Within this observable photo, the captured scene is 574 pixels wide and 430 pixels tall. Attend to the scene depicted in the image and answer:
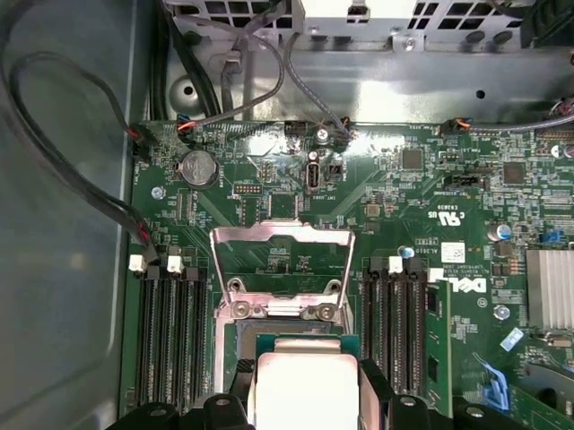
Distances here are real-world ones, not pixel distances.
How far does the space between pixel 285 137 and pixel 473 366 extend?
0.166m

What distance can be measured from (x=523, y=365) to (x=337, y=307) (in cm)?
10.6

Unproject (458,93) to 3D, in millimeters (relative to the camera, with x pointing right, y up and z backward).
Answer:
(108, 80, -222)

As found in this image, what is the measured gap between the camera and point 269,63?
0.227m

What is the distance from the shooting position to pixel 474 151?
0.204 meters

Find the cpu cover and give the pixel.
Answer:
(280, 235)

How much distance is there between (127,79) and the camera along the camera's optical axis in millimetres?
203

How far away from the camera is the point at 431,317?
0.600ft

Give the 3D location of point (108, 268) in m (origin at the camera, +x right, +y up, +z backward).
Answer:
(-0.095, -0.026, -0.188)

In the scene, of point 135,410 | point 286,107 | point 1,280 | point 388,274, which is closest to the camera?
point 135,410

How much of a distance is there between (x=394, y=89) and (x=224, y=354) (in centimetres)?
19.0

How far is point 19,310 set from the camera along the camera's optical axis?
0.127m

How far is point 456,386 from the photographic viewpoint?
192 mm

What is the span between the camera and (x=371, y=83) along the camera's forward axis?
22.4 centimetres

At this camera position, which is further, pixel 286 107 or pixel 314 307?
pixel 286 107

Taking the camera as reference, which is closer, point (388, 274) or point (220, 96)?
point (388, 274)

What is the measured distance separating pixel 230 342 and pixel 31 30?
164 mm

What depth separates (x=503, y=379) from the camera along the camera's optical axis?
0.579 feet
